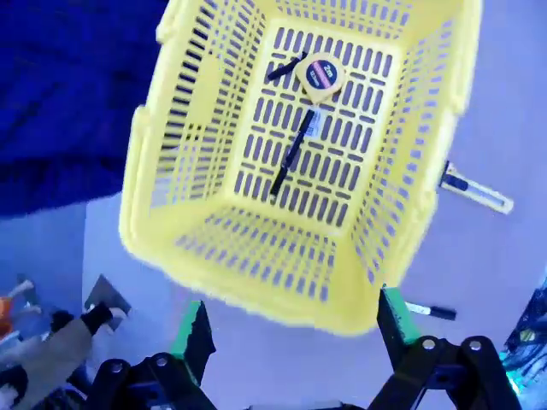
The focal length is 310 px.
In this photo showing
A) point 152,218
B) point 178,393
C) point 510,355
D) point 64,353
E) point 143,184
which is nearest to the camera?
point 178,393

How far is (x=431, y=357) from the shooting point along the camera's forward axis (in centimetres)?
8.3

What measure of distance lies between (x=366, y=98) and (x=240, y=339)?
0.429 meters

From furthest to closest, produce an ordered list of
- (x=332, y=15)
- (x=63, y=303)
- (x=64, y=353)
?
(x=63, y=303) > (x=64, y=353) > (x=332, y=15)

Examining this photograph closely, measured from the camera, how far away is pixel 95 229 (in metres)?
1.624

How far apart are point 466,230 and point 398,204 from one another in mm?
215

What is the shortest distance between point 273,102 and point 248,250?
0.205 meters

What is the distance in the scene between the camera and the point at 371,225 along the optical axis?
323mm

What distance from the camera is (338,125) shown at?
39.7 centimetres

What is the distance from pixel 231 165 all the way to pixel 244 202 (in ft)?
0.183

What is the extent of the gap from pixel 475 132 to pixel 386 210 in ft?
0.705

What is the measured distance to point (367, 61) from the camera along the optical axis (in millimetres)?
372

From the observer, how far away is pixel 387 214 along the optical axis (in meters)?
0.280

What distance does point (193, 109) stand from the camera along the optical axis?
307mm

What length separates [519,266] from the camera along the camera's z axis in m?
0.370

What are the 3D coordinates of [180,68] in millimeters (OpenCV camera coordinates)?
(-85, -130, 261)

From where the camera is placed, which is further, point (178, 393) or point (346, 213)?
point (346, 213)

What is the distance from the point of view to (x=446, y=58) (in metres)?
0.211

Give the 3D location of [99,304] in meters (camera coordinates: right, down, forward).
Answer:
(-1.066, 0.602, 1.645)

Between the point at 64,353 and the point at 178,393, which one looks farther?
the point at 64,353

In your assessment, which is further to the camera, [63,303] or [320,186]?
[63,303]

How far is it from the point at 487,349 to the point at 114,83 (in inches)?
19.31

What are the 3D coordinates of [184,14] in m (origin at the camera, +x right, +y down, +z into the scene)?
(-0.078, -0.172, 0.230)
